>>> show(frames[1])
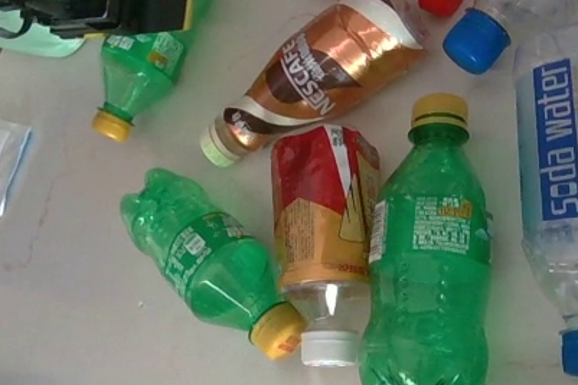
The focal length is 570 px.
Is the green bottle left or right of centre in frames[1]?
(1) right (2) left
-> 1
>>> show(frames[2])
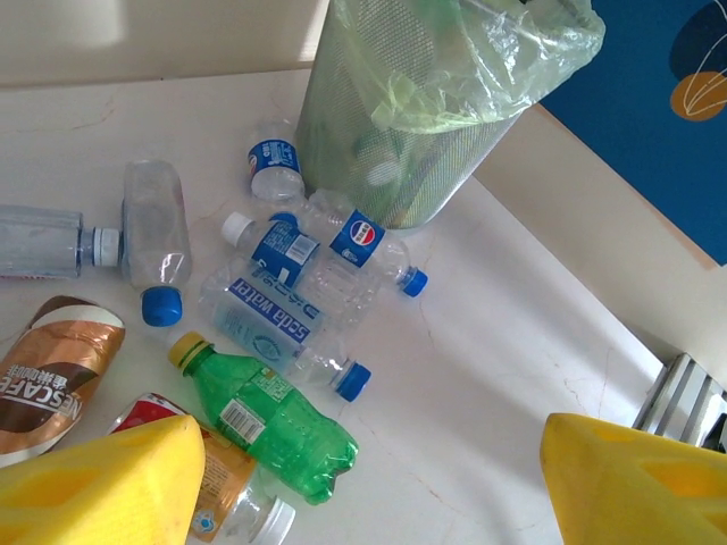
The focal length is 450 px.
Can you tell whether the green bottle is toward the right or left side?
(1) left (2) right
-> 1
